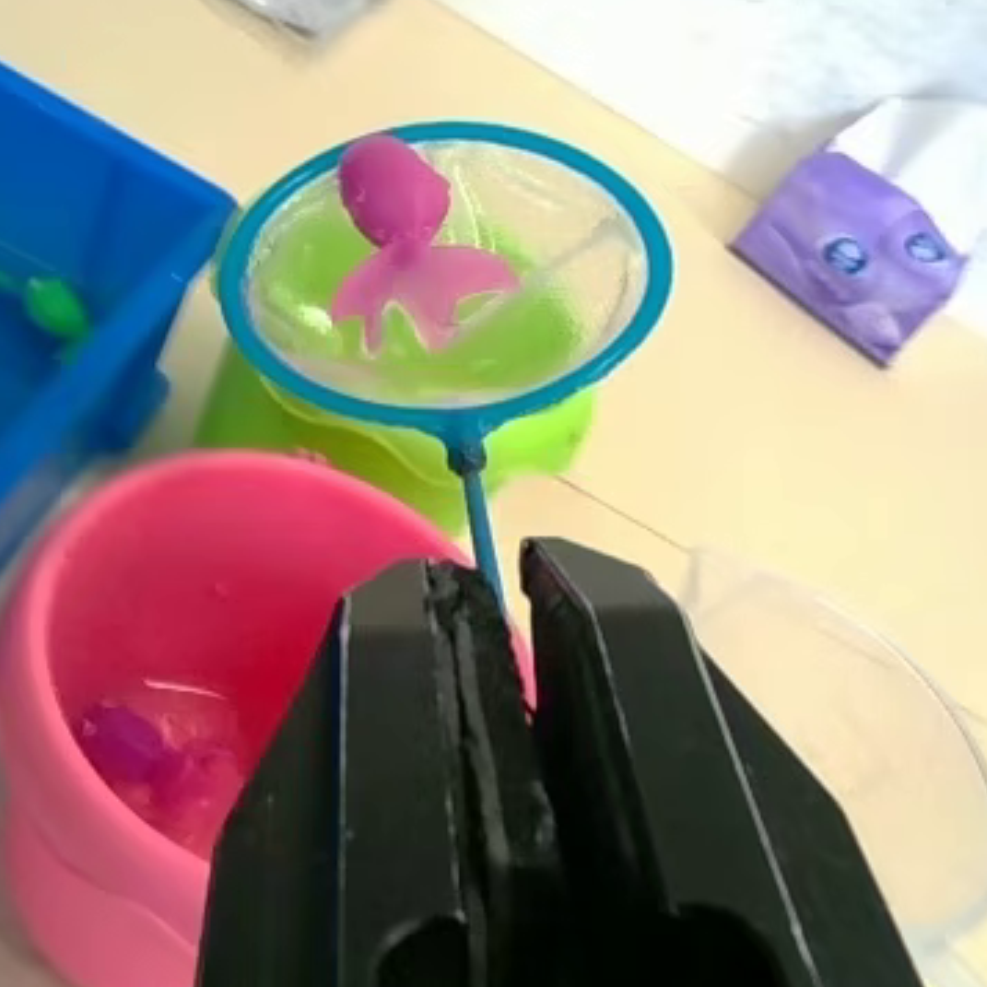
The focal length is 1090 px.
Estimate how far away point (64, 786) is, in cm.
18.8
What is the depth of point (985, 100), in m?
0.69
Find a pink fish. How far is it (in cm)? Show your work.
Location: (393, 194)
Opposite edges: (341, 190), (454, 326)
Apparent span = sqrt((454 - 341)^2 + (326 - 190)^2) = 177 px
Actual span ≈ 2.9 cm
Distance = focal length * actual span / apparent span = 1090 * 2.9 / 177 = 17.9 cm
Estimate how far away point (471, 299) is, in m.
0.18
